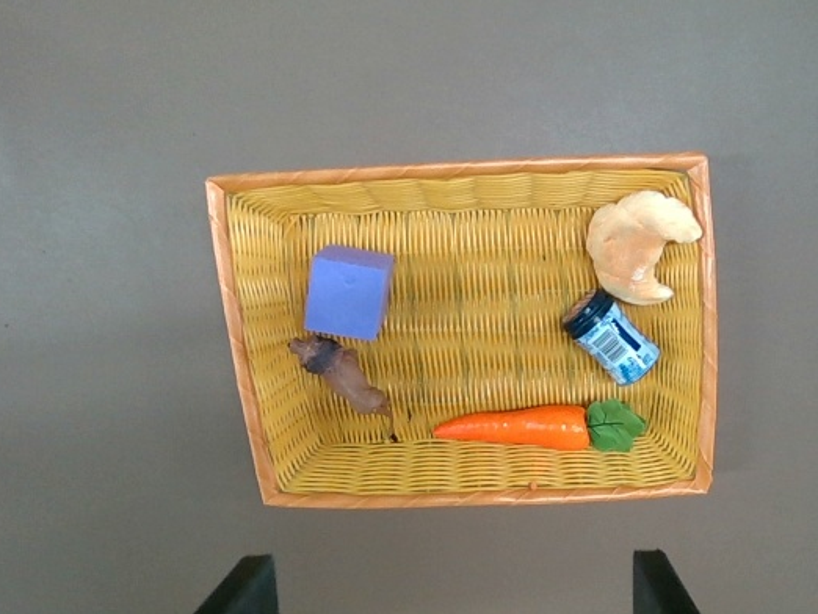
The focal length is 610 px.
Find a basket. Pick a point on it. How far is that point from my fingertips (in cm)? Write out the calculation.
Where the fingertips would meet: at (457, 561), depth ≈ 16.4 cm
Basket: at (485, 237), depth ≈ 53.3 cm
Ahead = object depth - fingertip depth = 53.3 - 16.4 = 36.9 cm
Right of the fingertips ≈ 0.0 cm
Down from the fingertips ≈ -15.1 cm
Total distance = sqrt(ahead^2 + right^2 + down^2) = sqrt(36.9^2 + 0.0^2 + (-15.1)^2) = 39.9 cm
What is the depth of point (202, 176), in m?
0.534
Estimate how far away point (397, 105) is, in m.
0.518
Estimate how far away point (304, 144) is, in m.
0.526
